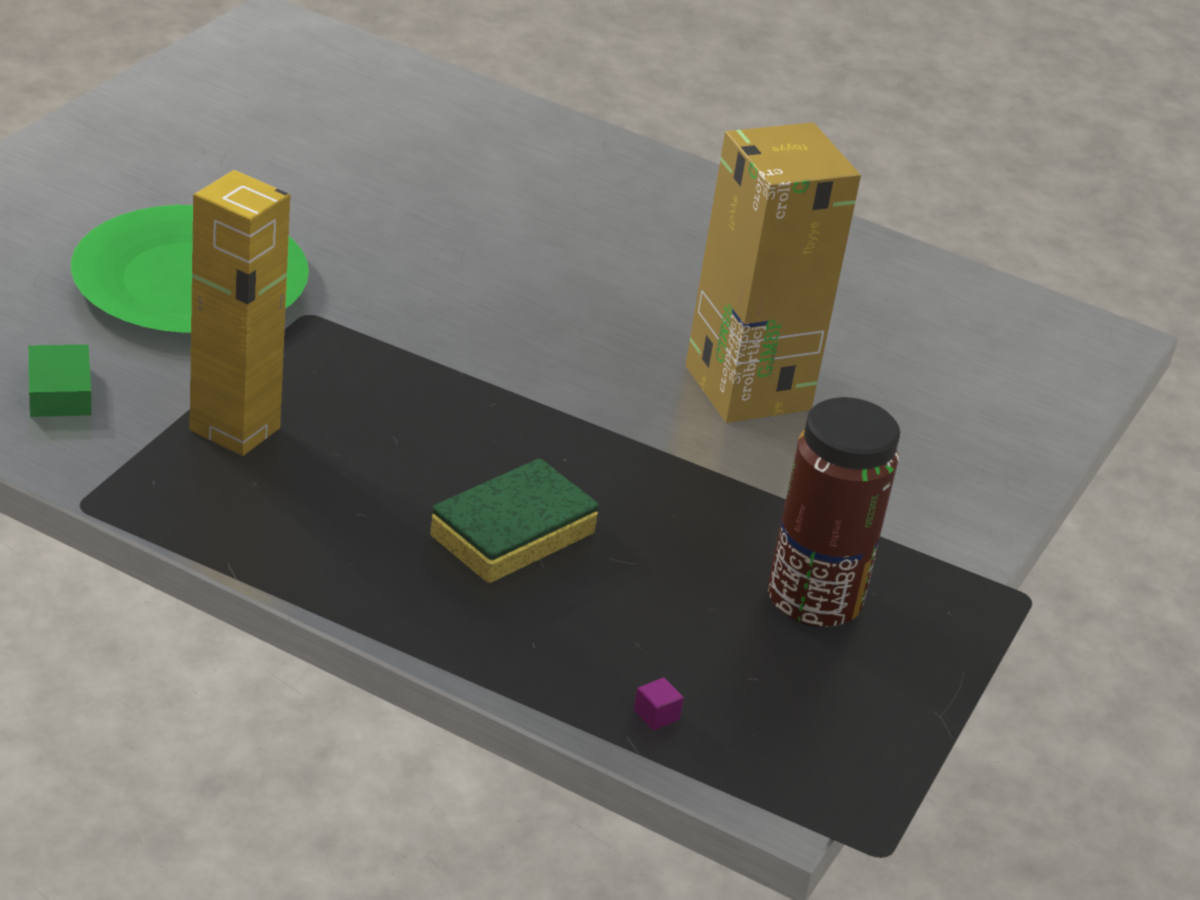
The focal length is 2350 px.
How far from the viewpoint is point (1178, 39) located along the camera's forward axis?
13.694 feet

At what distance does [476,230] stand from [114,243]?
272 millimetres

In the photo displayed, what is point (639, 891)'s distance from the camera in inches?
94.64

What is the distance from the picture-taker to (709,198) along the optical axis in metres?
1.860

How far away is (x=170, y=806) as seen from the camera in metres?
2.422

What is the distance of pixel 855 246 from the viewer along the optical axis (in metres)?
1.827

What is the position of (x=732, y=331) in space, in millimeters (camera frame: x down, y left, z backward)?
(-80, -89, -1587)

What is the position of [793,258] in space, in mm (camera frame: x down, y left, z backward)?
(-126, -128, -1550)

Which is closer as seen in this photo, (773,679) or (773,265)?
(773,679)

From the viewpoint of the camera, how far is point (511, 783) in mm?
2506

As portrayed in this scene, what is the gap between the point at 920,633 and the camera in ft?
4.798

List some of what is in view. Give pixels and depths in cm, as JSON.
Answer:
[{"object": "block", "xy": [658, 703], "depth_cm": 135.4}, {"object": "box", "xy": [238, 310], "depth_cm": 146.0}]

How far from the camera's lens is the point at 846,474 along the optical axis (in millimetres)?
1380

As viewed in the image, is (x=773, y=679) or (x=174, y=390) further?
(x=174, y=390)

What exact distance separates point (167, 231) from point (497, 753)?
543mm

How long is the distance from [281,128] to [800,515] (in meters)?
0.661

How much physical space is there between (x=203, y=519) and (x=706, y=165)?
2.004ft
